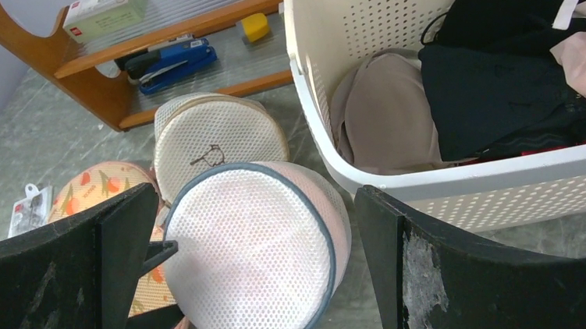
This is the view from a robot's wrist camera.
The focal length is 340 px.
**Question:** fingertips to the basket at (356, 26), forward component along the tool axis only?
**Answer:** About 11.5 in, forward only.

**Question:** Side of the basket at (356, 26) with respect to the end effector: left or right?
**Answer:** The basket at (356, 26)? right.

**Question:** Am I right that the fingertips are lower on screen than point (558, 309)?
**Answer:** No.

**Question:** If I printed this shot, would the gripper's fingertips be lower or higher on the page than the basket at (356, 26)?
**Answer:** In the shot, the gripper's fingertips appear lower than the basket at (356, 26).

